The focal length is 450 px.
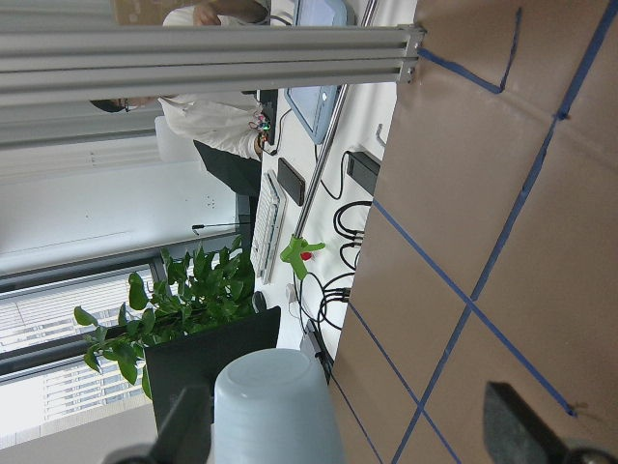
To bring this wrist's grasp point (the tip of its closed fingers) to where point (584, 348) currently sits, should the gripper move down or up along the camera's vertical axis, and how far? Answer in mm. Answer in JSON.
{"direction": "down", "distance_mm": 55}

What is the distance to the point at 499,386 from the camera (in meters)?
0.138

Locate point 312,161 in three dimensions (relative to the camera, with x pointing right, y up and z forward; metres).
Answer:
(0.003, 0.168, 1.078)

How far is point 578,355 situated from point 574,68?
27.1 cm

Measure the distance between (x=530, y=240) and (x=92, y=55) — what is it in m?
0.462

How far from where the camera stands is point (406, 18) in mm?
686

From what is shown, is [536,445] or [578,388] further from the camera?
[578,388]

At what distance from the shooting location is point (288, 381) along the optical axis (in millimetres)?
215

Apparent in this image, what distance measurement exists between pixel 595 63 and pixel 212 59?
0.348m

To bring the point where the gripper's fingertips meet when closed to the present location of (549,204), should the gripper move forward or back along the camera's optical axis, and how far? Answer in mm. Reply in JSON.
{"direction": "forward", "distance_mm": 278}

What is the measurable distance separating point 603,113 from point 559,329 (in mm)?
213

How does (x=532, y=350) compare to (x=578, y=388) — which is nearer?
(x=578, y=388)

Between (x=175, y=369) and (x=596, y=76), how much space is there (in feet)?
3.162

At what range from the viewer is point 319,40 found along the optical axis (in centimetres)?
49.0

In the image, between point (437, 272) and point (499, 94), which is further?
point (437, 272)

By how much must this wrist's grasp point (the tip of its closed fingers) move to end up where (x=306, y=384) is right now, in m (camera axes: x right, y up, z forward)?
(-0.014, -0.015, 0.054)

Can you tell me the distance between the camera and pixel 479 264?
54.0 cm

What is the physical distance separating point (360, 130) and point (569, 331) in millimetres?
531

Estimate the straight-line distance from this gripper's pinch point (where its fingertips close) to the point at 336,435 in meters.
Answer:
0.077

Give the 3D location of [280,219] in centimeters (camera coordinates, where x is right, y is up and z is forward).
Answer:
(-9.1, 3.6, 133.9)

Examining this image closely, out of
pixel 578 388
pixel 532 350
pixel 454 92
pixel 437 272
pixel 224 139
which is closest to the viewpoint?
pixel 578 388

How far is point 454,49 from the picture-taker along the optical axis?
511 millimetres

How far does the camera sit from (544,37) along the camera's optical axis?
411mm

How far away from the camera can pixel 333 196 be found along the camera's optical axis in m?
1.004

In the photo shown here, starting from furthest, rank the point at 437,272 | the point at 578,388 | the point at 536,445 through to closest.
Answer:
1. the point at 437,272
2. the point at 578,388
3. the point at 536,445

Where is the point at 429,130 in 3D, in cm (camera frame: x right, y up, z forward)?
(15.1, 12.9, 57.5)

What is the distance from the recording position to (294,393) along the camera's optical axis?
210 millimetres
